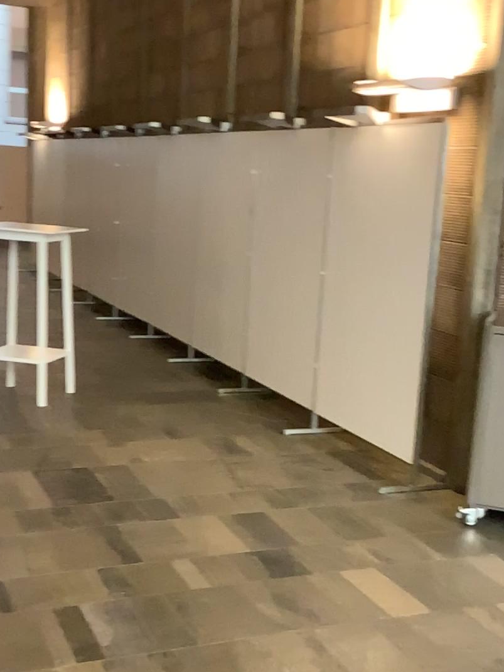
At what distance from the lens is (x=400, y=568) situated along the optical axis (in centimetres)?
419

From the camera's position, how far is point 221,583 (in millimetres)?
3931

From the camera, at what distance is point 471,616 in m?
3.77

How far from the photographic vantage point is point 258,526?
4574mm

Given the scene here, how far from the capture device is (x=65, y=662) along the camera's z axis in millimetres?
3231

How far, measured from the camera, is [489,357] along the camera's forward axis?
4650 mm
